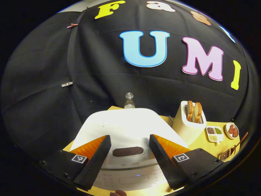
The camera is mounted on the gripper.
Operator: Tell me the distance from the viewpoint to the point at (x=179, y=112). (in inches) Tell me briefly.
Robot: Looks like 14.4 inches.
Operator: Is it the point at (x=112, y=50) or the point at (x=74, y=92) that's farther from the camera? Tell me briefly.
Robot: The point at (x=74, y=92).
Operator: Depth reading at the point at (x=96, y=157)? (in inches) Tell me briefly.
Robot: It's roughly 2.8 inches from the lens.
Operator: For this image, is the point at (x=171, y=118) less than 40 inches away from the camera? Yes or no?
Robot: Yes
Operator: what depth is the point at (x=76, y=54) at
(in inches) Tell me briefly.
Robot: Its depth is about 21.5 inches.
